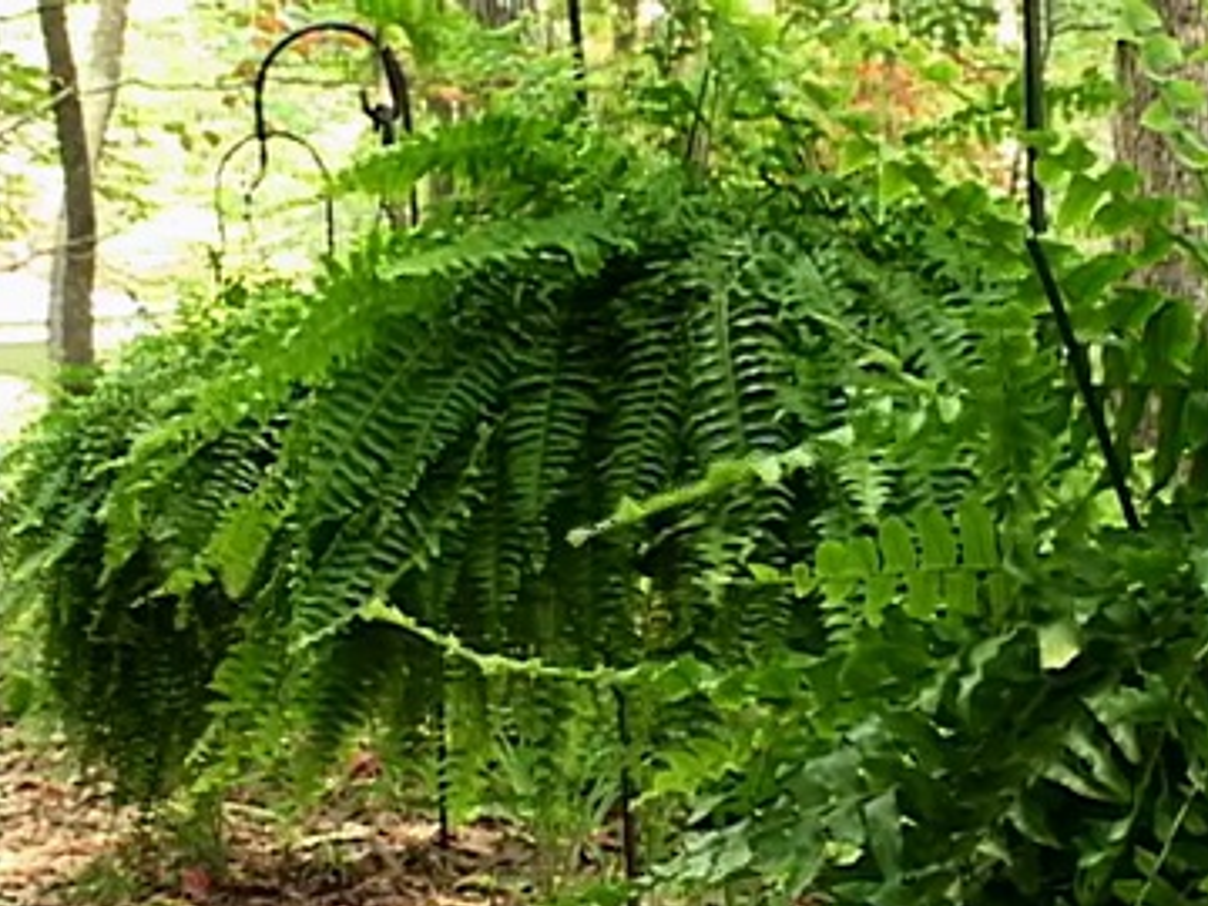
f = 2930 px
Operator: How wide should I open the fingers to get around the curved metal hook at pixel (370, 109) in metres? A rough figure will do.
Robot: 0.2
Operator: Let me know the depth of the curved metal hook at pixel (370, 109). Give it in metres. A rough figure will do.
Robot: 4.3
